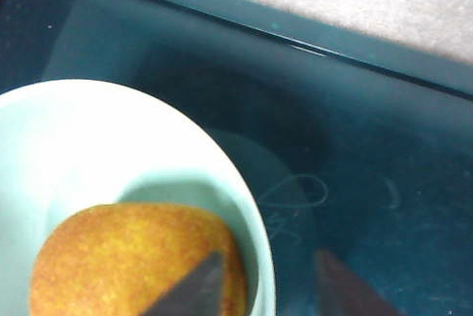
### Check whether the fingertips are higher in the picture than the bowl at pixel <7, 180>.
no

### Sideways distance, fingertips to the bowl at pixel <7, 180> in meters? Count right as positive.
-0.092

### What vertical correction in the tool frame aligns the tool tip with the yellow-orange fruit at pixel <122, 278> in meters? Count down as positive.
+0.007

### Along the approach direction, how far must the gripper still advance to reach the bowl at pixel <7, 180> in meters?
0.038

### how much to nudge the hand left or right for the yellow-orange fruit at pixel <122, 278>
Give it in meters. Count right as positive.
-0.043

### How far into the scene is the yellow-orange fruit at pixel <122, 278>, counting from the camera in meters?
0.129

